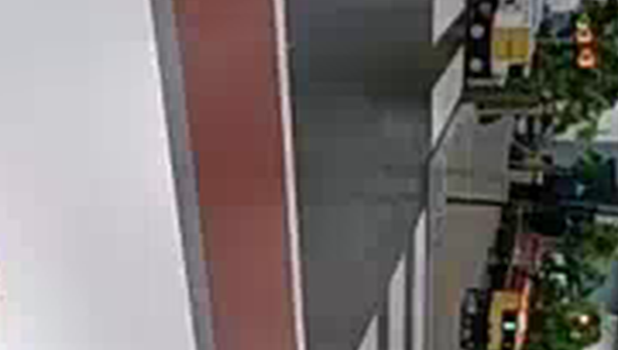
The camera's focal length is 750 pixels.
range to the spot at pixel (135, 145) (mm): 518
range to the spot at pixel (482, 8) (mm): 9334
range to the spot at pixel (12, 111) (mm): 393
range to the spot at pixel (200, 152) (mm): 2467
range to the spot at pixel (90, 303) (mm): 474
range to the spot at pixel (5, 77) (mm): 387
